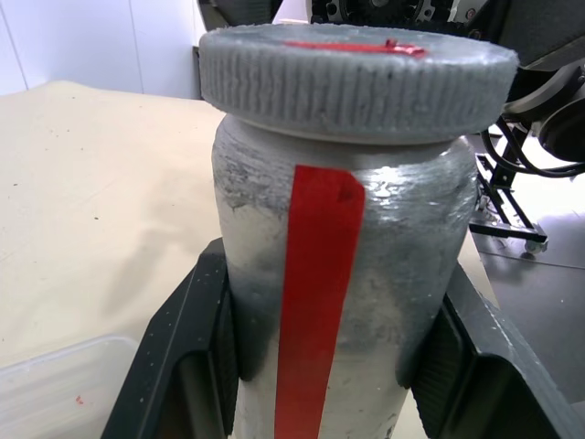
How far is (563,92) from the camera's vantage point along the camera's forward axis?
0.249 m

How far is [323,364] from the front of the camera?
0.210 ft

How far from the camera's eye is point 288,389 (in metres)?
0.069

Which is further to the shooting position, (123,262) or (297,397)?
(123,262)

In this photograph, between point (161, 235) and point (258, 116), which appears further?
point (161, 235)

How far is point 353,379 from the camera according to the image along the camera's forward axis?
66 millimetres

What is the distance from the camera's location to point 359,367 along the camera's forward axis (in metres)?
0.065

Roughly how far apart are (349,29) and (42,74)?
937mm

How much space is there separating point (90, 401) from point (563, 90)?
0.375 meters

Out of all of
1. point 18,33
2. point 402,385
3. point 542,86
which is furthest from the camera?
point 18,33

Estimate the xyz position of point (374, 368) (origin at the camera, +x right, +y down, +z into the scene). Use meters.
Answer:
(0.015, 0.027, 0.066)

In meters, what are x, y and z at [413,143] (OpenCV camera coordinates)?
(0.018, -0.012, 0.053)

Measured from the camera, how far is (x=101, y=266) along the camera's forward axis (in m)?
0.326

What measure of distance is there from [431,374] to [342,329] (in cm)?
2.3

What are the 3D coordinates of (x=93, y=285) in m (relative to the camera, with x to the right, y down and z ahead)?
(-0.171, 0.056, 0.305)

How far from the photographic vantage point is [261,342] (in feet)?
0.220

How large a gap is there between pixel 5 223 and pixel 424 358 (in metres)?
0.451

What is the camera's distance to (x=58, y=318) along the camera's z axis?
27.3 centimetres

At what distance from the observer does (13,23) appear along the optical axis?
0.700m

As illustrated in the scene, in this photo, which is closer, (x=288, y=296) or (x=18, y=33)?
(x=288, y=296)

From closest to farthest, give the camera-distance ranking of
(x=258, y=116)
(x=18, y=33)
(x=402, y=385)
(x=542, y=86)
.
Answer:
(x=258, y=116)
(x=402, y=385)
(x=542, y=86)
(x=18, y=33)

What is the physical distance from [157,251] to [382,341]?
32.0cm
